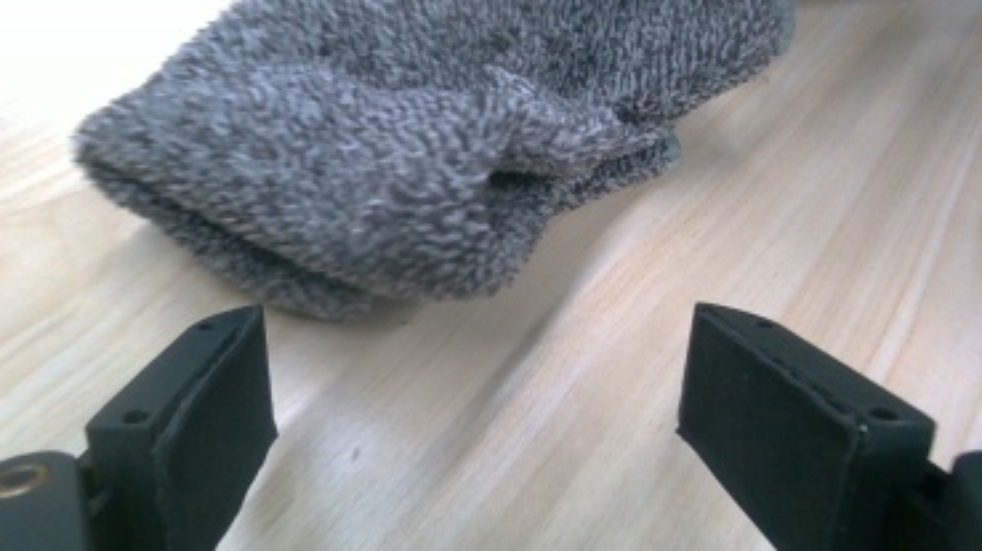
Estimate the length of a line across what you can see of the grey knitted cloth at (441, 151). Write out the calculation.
Real size ≈ 14.2 cm
Opposite edges: (75, 151), (677, 151)
Size in pixels = 677 - 75 = 602 px
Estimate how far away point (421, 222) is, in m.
0.09
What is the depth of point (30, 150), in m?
0.15
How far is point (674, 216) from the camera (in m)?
0.16
